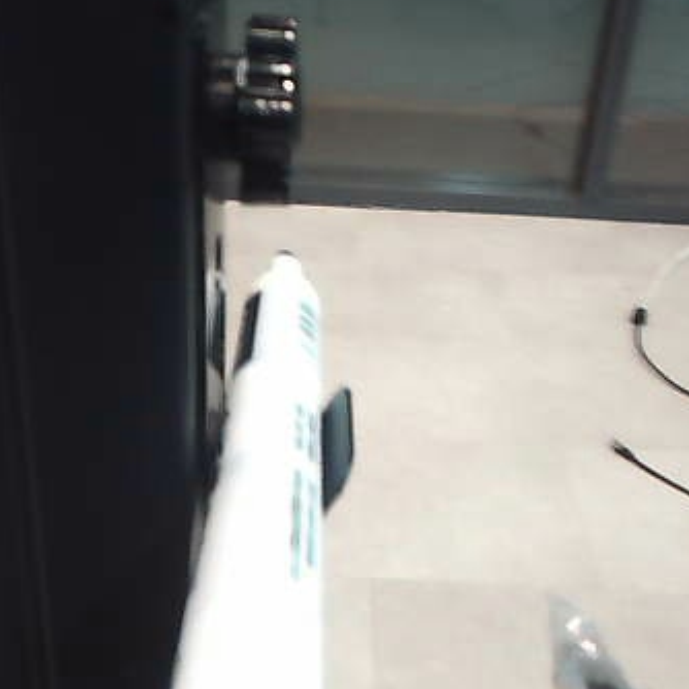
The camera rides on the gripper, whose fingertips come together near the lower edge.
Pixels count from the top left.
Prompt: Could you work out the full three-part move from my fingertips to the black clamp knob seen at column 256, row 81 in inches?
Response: The move is 0.0 in to the right, 1.9 in up and 1.5 in forward.

